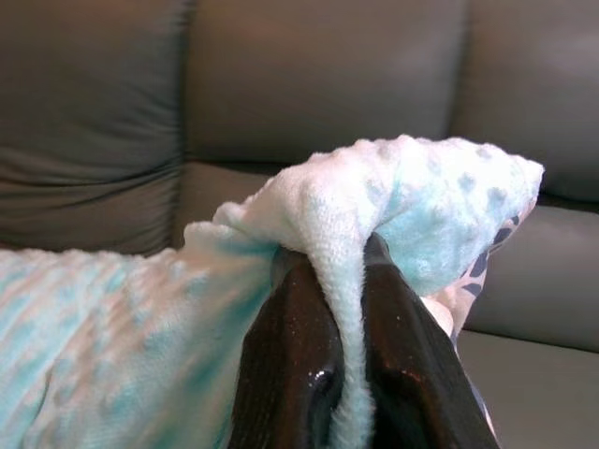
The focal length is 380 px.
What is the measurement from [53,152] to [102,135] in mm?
117

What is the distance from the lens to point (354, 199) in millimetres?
82

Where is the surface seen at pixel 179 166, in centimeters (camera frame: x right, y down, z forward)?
(-28.9, -12.6, 90.7)

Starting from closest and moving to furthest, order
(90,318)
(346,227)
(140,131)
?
(346,227) < (90,318) < (140,131)

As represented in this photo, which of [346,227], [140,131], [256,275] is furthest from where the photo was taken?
[140,131]

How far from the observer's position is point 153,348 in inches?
3.85

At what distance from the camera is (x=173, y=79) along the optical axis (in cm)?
82.9

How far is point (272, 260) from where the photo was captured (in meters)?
0.098

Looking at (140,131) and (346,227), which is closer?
(346,227)

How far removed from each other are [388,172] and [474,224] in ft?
0.133

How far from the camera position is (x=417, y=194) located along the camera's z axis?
107mm

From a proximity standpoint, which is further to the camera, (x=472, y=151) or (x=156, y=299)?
(x=472, y=151)

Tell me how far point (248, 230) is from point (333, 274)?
0.044 m

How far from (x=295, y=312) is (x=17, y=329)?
0.119 m

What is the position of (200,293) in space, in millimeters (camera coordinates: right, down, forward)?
(-28, 20, 105)

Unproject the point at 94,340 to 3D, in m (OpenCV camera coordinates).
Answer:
(-0.063, 0.036, 0.115)

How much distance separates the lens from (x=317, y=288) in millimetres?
67

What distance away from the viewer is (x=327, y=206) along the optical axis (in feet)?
0.244

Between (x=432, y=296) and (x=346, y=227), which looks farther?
(x=432, y=296)

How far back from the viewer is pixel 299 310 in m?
0.063

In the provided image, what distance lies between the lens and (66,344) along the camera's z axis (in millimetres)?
125

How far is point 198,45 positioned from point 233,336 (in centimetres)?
81.6

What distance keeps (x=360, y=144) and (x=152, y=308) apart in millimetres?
79
